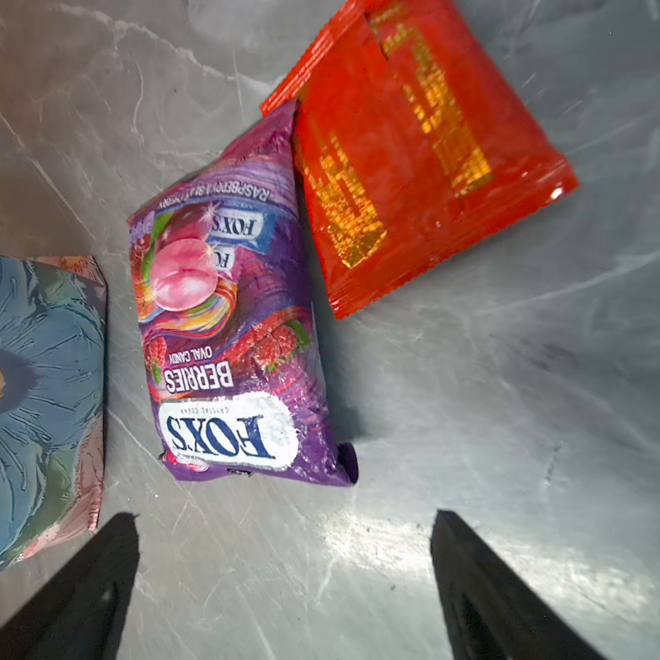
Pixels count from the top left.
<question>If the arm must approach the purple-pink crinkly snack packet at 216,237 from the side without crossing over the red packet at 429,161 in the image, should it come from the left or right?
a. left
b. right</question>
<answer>a.</answer>
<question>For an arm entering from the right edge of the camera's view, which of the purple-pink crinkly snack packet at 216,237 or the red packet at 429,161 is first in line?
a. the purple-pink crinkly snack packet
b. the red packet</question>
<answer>b.</answer>
